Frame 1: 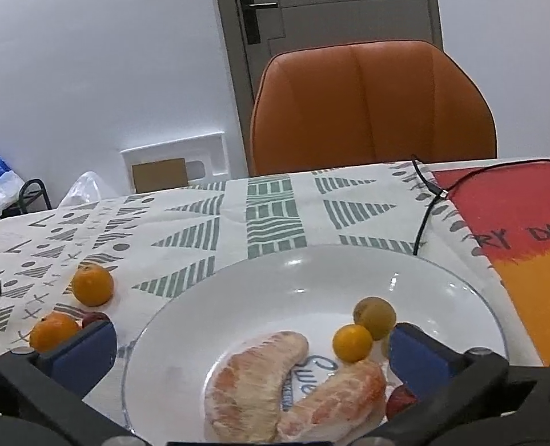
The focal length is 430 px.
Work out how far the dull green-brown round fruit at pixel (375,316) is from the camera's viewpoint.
9.8 inches, roughly.
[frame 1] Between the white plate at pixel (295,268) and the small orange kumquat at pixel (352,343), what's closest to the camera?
The small orange kumquat is nearer.
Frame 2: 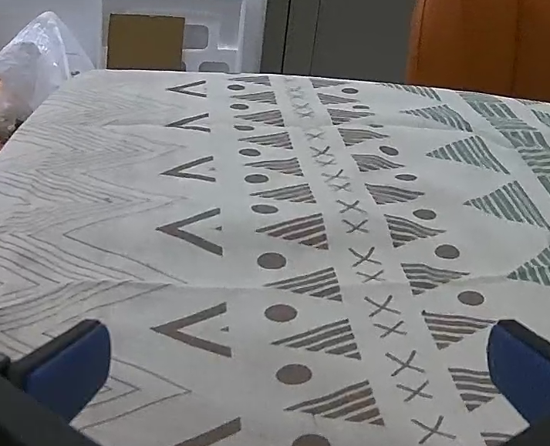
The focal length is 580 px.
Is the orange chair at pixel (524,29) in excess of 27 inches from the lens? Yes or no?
Yes
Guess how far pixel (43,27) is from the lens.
I'd say 60.3 inches.
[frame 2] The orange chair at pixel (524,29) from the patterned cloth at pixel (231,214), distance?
About 29.4 inches, straight-line.
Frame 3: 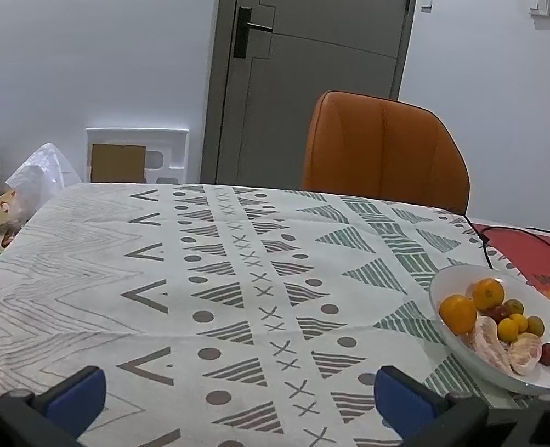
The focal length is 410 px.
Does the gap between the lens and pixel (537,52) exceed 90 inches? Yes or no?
No
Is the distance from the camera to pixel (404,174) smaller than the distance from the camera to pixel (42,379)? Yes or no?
No
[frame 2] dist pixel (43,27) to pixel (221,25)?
approx 22.0 inches
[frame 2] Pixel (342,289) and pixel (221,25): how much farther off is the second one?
Around 54.2 inches, I think.
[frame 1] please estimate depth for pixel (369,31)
Looks like 61.5 inches.
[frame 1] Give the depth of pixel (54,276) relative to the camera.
Around 15.3 inches.
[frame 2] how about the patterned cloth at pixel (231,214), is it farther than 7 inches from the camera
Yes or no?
Yes
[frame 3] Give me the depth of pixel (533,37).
Pixel (533,37) sits about 39.6 inches away.
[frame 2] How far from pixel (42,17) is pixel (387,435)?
The distance is about 65.1 inches.
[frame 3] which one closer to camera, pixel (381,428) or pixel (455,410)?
It looks like pixel (455,410) is nearer.
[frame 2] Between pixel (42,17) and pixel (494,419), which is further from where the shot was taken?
My answer is pixel (42,17).
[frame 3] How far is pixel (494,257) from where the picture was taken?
Maybe 22.1 inches.
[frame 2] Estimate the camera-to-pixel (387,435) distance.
Its depth is about 10.4 inches.
